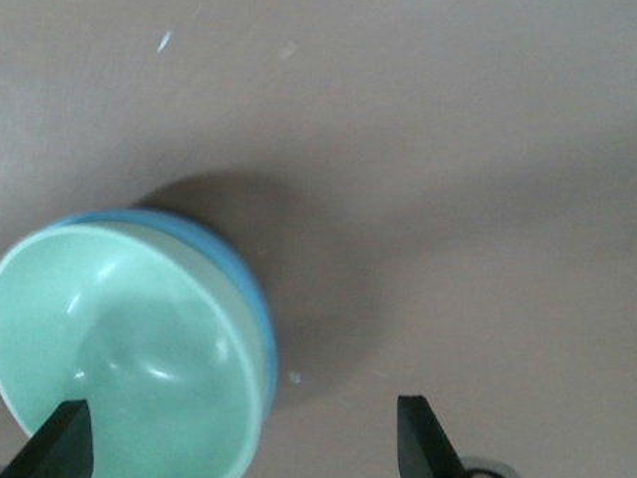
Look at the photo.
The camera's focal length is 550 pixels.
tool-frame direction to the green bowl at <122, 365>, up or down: down
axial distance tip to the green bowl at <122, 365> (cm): 10.4
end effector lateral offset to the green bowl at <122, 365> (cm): 6.7 left
